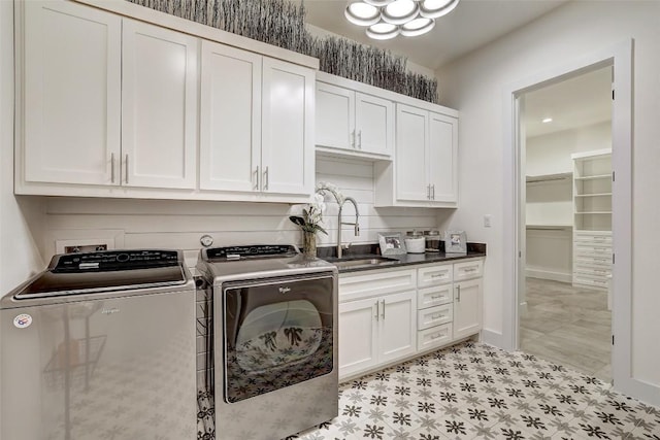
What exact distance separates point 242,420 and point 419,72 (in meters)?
3.52

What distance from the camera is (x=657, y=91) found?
195 centimetres

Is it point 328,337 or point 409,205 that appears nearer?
point 328,337

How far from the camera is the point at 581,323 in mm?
3504

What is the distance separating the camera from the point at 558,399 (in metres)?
2.01

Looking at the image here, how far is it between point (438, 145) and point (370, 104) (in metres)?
0.91

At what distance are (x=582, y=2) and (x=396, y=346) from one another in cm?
299

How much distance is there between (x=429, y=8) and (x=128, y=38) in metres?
1.87

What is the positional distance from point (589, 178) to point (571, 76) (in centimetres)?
398

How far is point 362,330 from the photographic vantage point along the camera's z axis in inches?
86.2

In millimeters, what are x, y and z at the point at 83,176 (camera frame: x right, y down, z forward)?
(-1228, -215, 1516)

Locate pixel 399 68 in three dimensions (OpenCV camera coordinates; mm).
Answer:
(698, -1520, 3057)

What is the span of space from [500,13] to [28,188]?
341 cm

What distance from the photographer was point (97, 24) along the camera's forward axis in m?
1.53

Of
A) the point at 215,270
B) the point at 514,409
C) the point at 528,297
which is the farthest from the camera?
the point at 528,297

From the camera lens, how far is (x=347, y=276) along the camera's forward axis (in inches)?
82.9

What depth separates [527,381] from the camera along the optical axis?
223 centimetres

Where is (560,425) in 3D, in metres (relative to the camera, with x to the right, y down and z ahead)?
(1.33, 1.18, 1.76)

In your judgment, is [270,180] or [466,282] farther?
[466,282]

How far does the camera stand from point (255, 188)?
1984 millimetres

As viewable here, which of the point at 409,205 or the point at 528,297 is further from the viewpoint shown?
the point at 528,297

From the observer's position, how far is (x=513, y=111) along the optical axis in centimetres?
276

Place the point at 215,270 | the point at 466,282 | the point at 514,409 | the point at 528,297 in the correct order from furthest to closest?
the point at 528,297
the point at 466,282
the point at 514,409
the point at 215,270
